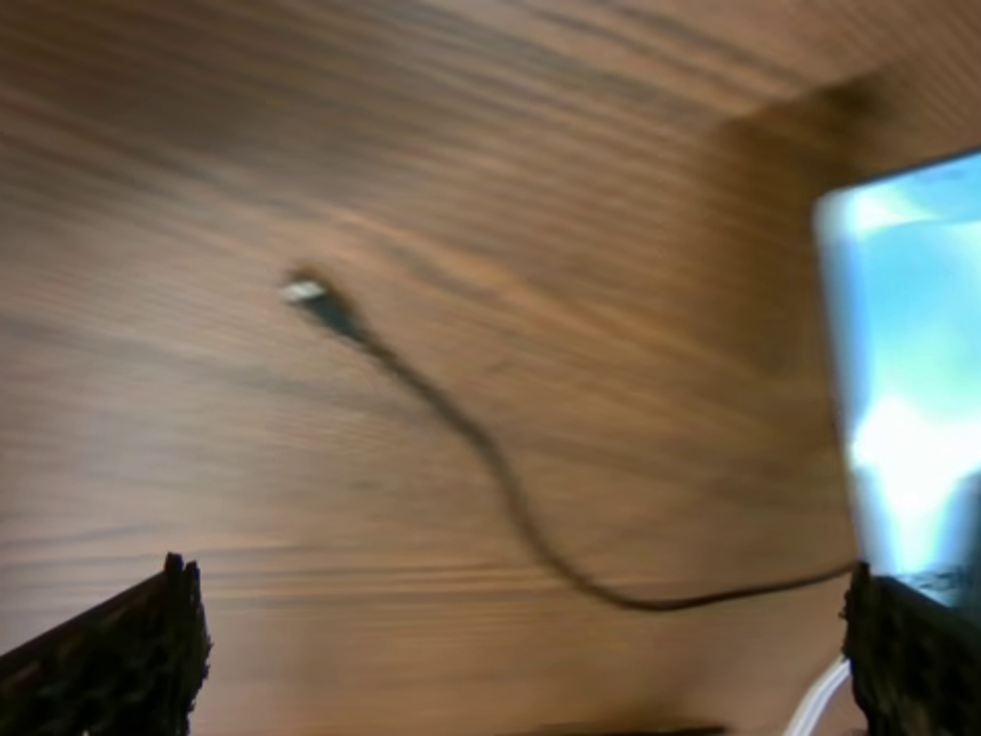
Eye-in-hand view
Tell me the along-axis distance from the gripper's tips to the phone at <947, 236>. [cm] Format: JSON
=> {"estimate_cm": 12.9}
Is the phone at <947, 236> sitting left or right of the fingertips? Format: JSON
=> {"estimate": "right"}
